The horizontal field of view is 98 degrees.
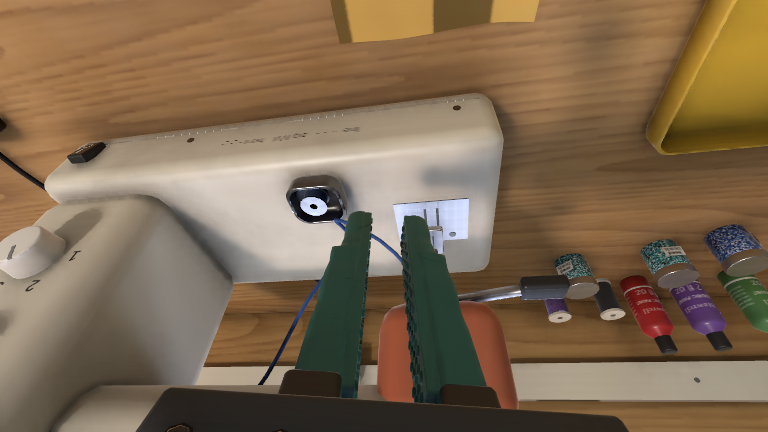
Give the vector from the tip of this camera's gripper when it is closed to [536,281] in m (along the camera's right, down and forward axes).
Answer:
(0.098, 0.036, 0.048)

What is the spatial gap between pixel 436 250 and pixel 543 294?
85 mm

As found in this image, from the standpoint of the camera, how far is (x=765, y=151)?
0.300 metres

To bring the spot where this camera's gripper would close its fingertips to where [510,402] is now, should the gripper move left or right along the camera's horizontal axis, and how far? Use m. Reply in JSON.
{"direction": "right", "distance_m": 0.060}

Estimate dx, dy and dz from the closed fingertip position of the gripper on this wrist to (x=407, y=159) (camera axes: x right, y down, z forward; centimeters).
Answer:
(1.5, -4.6, 6.9)

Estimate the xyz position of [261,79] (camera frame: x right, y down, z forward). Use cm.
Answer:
(-9.9, -11.1, 27.0)

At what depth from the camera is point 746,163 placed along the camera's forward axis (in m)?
0.310

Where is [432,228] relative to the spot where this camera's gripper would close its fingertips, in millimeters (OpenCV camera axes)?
(36, 3, 91)

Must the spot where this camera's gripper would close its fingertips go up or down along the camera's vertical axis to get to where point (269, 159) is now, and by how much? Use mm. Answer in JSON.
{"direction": "up", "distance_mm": 49}

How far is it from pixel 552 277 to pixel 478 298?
49 millimetres

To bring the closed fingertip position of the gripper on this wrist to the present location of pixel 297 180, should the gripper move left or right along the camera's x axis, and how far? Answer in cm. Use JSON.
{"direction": "left", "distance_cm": 6.5}

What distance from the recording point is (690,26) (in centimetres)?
22.9

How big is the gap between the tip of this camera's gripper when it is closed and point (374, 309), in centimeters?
41.1

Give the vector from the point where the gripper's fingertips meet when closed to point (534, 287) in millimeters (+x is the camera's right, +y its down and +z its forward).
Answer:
(96, 40, 47)

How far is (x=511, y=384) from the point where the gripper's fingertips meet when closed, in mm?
101

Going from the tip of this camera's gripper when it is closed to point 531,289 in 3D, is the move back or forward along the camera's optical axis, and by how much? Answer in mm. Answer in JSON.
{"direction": "forward", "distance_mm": 48}

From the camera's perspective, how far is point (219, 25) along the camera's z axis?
0.792ft

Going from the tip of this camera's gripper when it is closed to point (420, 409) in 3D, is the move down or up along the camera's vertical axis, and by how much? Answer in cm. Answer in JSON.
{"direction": "down", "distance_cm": 2.7}

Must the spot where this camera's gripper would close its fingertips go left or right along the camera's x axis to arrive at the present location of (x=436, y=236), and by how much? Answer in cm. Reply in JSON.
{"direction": "right", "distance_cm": 4.0}
